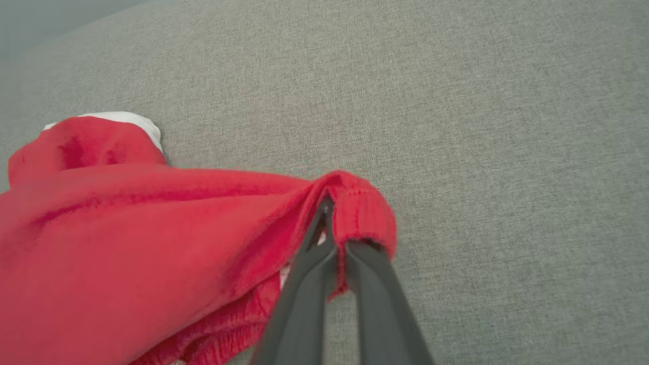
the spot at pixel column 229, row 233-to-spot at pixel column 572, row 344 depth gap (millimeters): 23
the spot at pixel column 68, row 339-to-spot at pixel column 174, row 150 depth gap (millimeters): 101
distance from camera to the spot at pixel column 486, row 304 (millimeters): 143
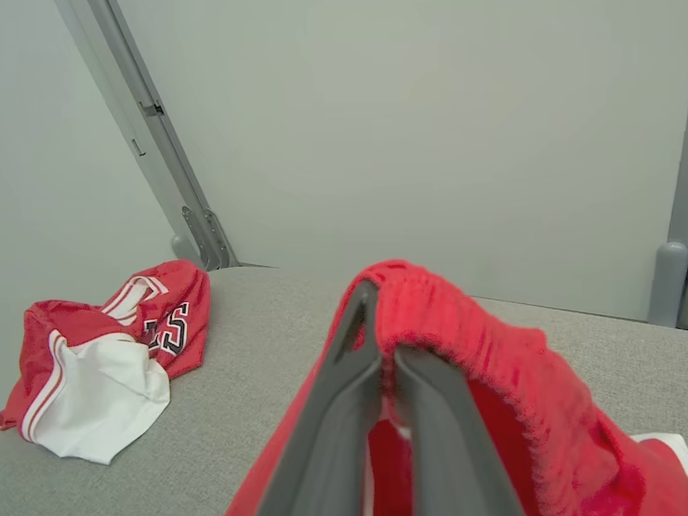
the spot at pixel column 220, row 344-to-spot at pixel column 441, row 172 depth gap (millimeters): 279
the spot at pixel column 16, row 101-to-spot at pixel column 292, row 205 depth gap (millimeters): 239
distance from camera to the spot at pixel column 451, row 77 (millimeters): 657
